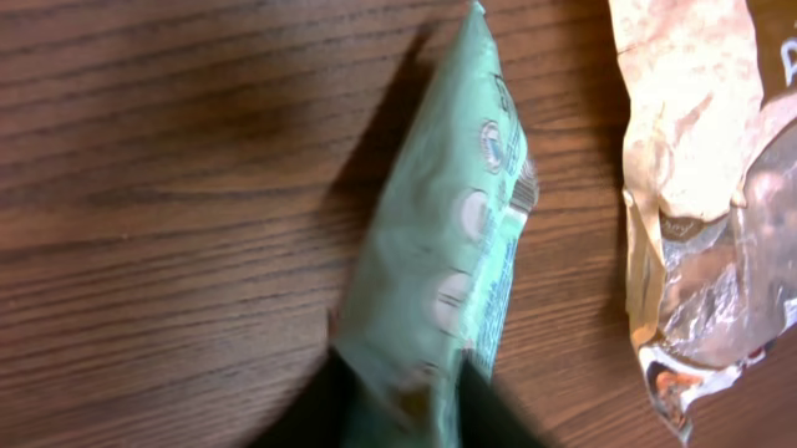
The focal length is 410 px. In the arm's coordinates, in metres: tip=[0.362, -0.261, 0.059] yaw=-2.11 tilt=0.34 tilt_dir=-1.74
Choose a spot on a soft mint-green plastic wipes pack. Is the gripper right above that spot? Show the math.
Soft mint-green plastic wipes pack: pixel (427, 300)
Spot straight below the gripper: (344, 258)
Error right in the picture ~ 0.003 m
Error up in the picture ~ 0.025 m, after correcting for the viewing angle (in raw pixels, the point is below the landing spot)
Picture right, in the arm's axes = (cos(yaw), sin(yaw)) = (cos(-2.11), sin(-2.11)) = (-0.513, -0.858)
Picture up, in the arm's axes = (-sin(yaw), cos(yaw)) = (0.858, -0.513)
Move = error right * picture right + error up * picture up = 0.003 * (-0.513, -0.858) + 0.025 * (0.858, -0.513) = (0.020, -0.015) m
Goal = tip + move = (0.362, -0.261) + (0.020, -0.015) = (0.382, -0.276) m
Length of the move = sqrt(0.020**2 + (-0.015)**2) = 0.025 m
Lined up (within 0.02 m)? 0.025 >= 0.02, so no
